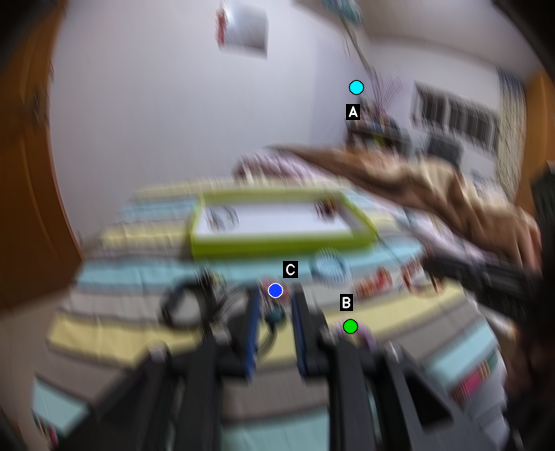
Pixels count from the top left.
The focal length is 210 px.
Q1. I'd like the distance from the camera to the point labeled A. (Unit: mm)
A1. 1980

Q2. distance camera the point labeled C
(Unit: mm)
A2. 123

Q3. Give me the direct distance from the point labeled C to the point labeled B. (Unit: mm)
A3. 124

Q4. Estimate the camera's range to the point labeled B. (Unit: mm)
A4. 198

